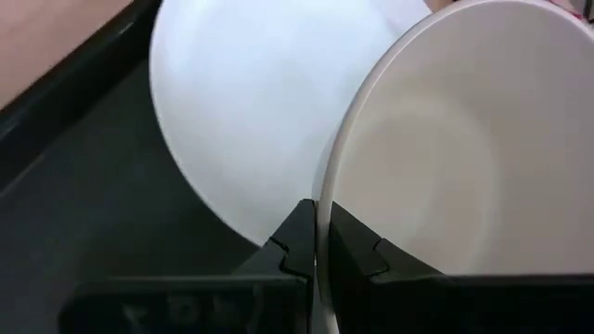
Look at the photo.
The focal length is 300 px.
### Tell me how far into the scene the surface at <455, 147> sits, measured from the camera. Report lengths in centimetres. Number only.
14.7

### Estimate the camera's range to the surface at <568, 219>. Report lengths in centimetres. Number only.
14.2

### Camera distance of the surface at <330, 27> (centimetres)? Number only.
26.1

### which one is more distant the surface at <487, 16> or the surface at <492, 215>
surface at <492, 215>

